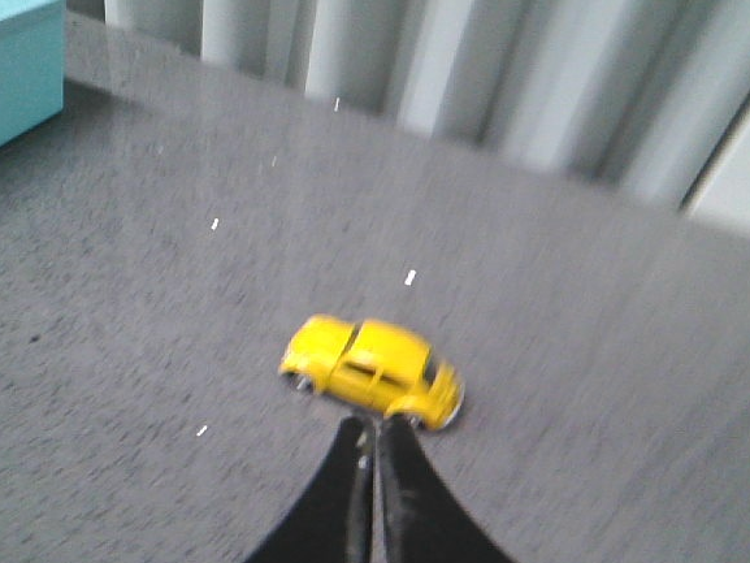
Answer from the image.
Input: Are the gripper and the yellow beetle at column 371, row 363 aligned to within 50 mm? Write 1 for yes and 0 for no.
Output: 0
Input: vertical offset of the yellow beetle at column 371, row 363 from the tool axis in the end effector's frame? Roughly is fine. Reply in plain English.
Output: The TCP, moving up or down in the tool frame to center on the yellow beetle at column 371, row 363, needs to go 0.10 m down.
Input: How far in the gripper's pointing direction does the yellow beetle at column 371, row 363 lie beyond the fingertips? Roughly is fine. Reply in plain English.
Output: The yellow beetle at column 371, row 363 lies ahead of the gripper tips, along the gripper axis, by 0.22 m.
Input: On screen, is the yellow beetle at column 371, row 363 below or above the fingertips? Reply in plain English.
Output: In the picture, the yellow beetle at column 371, row 363 is above the fingertips.
